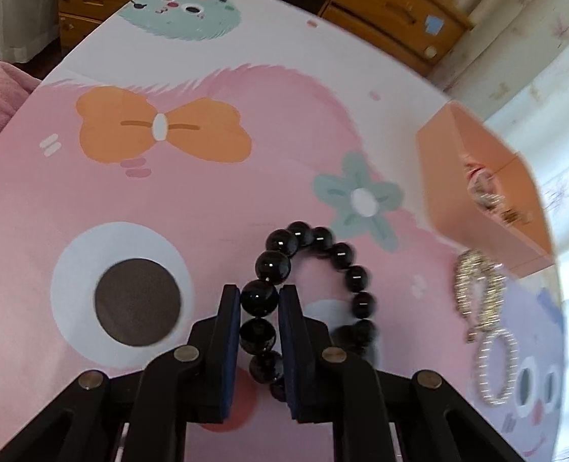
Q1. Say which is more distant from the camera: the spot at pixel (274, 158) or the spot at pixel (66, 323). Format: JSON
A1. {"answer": "spot at pixel (274, 158)"}

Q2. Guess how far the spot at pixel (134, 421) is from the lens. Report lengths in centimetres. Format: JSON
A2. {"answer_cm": 4.7}

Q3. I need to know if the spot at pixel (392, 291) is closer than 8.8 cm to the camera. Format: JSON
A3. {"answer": false}

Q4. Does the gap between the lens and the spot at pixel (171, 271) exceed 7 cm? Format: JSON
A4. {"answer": true}

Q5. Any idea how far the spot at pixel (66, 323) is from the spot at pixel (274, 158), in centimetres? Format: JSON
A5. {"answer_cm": 14.8}

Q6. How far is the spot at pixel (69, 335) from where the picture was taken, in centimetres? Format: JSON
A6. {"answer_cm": 10.8}

